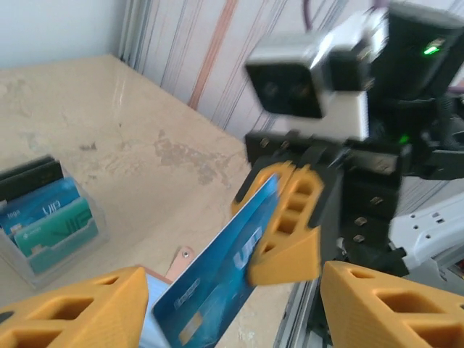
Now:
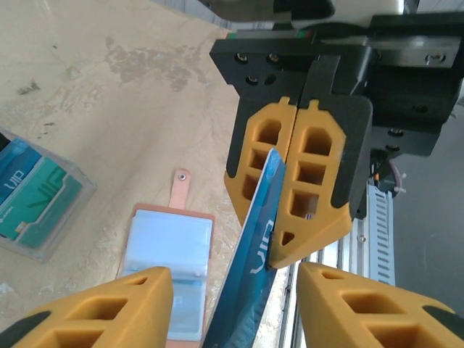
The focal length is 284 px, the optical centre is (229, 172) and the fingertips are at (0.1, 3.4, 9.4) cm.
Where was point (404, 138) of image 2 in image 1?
[367, 227]
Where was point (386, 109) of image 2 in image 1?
[355, 202]
